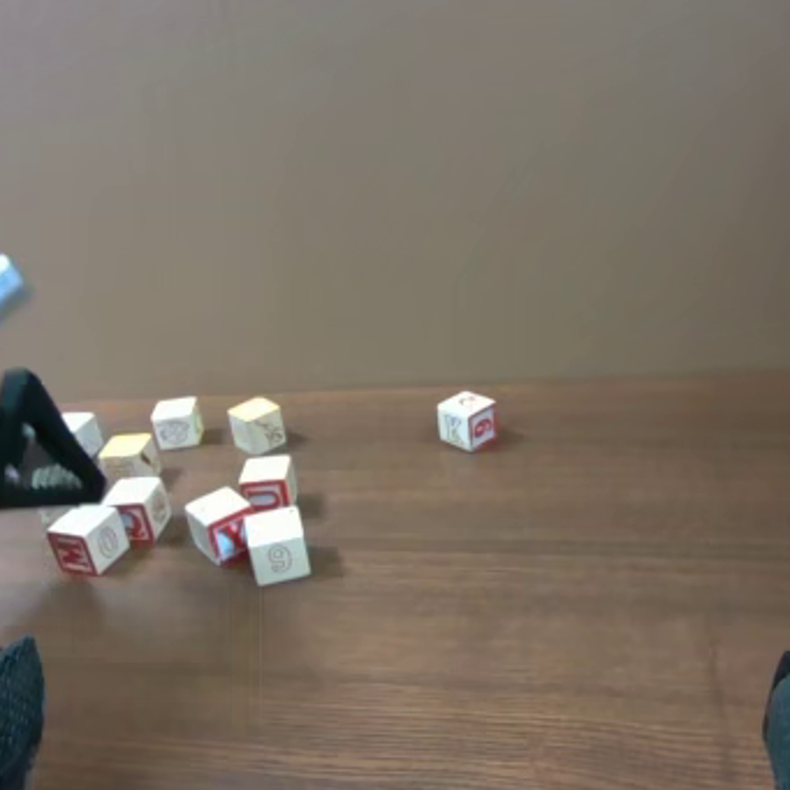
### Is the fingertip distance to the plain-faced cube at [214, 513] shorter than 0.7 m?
Yes

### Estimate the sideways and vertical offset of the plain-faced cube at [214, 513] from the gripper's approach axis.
Left by 0.113 m, down by 0.164 m

